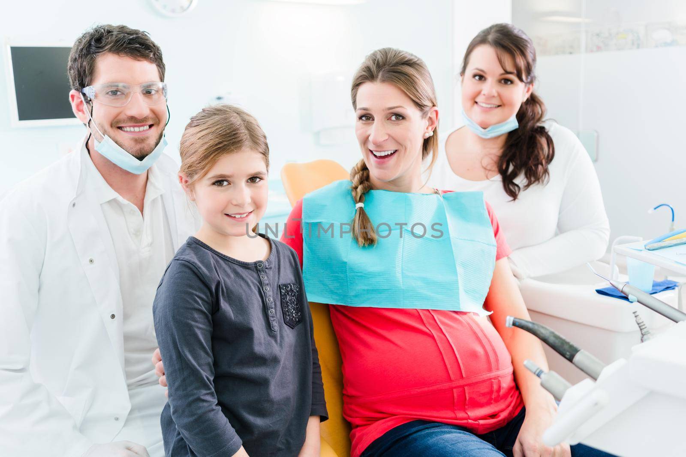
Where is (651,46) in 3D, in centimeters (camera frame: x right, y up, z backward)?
(186, 110, -352)

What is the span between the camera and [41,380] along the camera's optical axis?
4.47ft

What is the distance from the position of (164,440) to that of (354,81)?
93cm

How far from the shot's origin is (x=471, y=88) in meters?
1.99

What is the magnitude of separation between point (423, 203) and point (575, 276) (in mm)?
795

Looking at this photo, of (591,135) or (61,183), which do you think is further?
(591,135)

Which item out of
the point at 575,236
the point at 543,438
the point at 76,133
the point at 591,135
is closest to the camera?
the point at 543,438

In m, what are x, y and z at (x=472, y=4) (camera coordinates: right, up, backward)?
(0.83, 1.43, -3.72)

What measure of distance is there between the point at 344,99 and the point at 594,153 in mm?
1752

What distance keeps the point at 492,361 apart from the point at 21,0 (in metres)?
2.38

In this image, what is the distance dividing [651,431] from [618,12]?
3.68 meters

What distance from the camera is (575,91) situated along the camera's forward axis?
388 centimetres

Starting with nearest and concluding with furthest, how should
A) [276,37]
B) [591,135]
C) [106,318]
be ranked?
[106,318]
[276,37]
[591,135]

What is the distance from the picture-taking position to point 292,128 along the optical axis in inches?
132

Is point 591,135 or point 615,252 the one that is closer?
point 615,252

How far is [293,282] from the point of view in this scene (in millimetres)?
1229

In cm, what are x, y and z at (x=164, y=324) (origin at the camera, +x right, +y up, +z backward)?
(-31, -17, -100)

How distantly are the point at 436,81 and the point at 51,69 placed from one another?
91.7 inches

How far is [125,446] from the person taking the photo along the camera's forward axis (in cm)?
120

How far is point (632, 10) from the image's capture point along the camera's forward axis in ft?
11.8

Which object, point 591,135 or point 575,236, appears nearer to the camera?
point 575,236

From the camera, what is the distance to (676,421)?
2.03ft

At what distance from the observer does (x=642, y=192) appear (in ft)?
12.0
